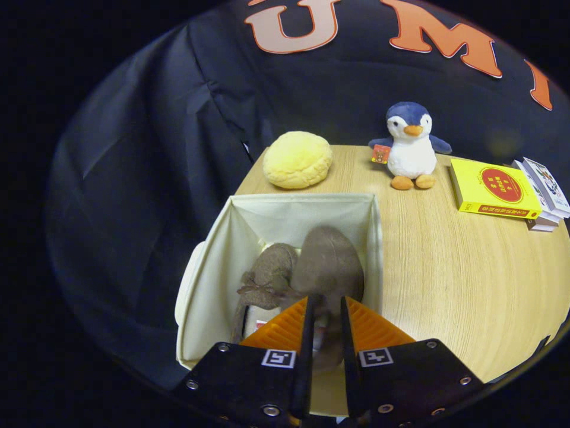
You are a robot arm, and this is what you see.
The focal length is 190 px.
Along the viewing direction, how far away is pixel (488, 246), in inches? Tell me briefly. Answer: Approximately 9.1 inches.
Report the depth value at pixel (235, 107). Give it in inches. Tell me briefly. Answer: I'd say 27.4 inches.
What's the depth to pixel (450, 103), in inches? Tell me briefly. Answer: The camera is 12.6 inches from pixel (450, 103).
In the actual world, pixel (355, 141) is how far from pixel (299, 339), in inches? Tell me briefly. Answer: That's roughly 28.2 inches.
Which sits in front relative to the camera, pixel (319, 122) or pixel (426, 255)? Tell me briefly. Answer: Going with pixel (426, 255).
